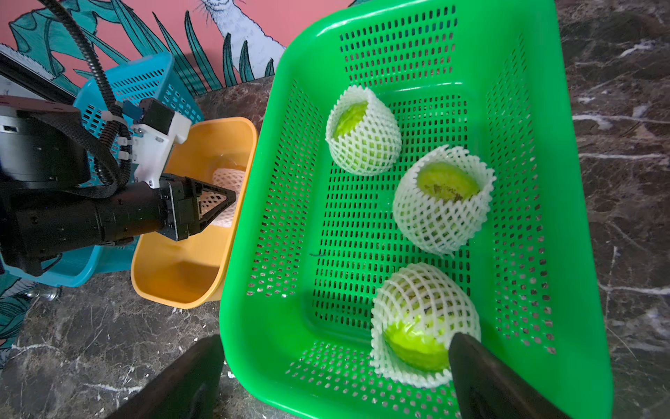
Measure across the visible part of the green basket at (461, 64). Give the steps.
Real span ≈ 26.0 cm
Opposite edges: (243, 209), (585, 209)
Apparent span = 585 - 243 = 342 px
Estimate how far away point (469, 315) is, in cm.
17.7
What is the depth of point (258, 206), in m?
0.24
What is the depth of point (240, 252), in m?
0.23
